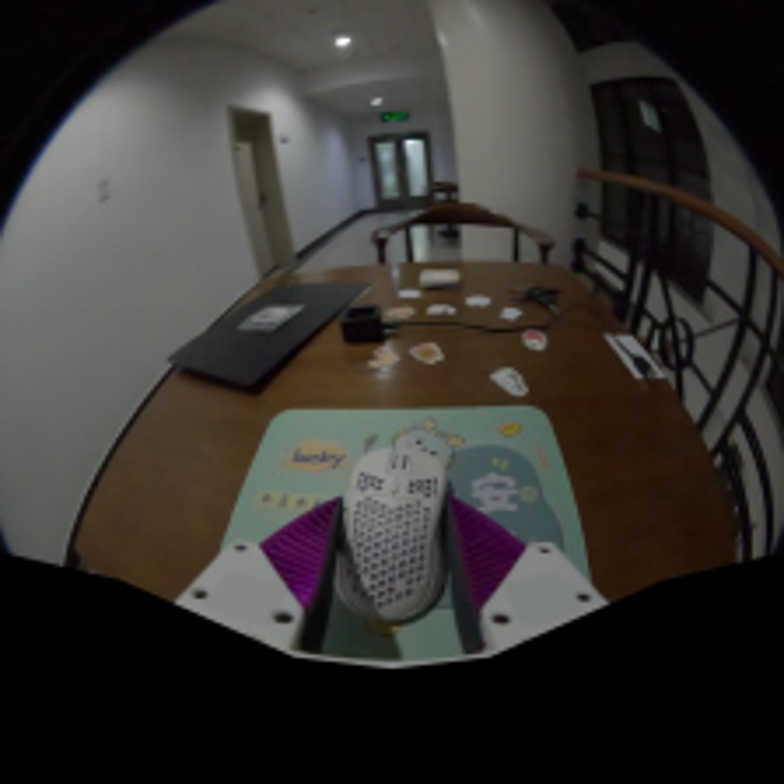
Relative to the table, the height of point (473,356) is 0.0 cm.
